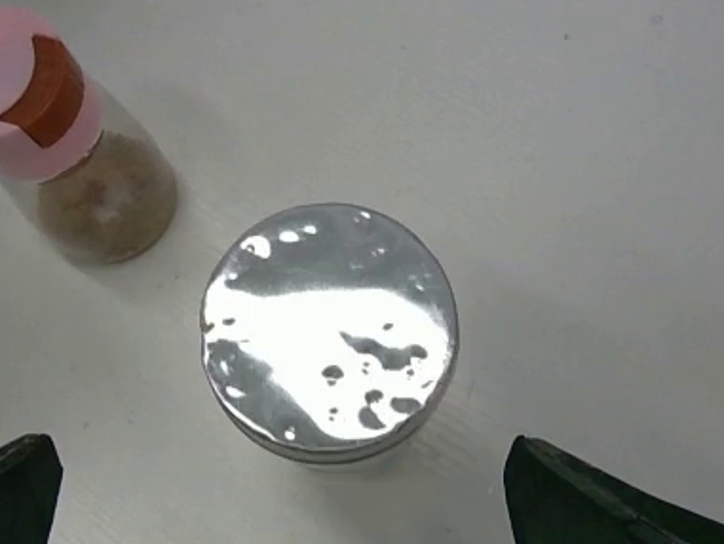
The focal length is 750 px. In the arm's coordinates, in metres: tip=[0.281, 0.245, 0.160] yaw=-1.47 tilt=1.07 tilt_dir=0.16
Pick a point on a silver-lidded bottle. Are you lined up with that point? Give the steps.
Silver-lidded bottle: pixel (327, 316)
Where the gripper would land, going straight down: (281, 454)
Error right in the image ≈ 0.010 m
Error up in the image ≈ 0.029 m
Image right, in the arm's axes = (cos(yaw), sin(yaw)) = (cos(-1.47), sin(-1.47)) = (0.101, -0.995)
Image up, in the arm's axes = (-sin(yaw), cos(yaw)) = (0.995, 0.101)
Move = error right × image right + error up × image up = 0.010 × (0.101, -0.995) + 0.029 × (0.995, 0.101) = (0.030, -0.007) m
Goal = tip + move = (0.281, 0.245) + (0.030, -0.007) = (0.311, 0.238) m
Distance to move = √(0.030² + (-0.007)²) = 0.031 m
Lined up (within 0.02 m)? 0.031 ≥ 0.02, so no
